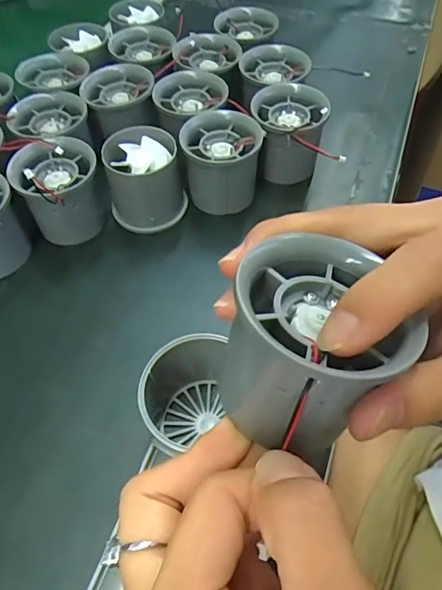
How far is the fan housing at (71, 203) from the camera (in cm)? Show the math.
Edges: (60, 136), (60, 246)
Real size ≈ 7.5 cm
Apparent size = 246 - 136 = 110 px
Focal length ≈ 460 px
Depth = focal length · real size / apparent size = 460 · 7.5 / 110 = 31.4 cm
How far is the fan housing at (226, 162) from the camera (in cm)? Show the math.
Edges: (221, 109), (221, 215)
Real size ≈ 7.6 cm
Apparent size = 215 - 109 = 106 px
Depth = focal length · real size / apparent size = 460 · 7.6 / 106 = 33.0 cm
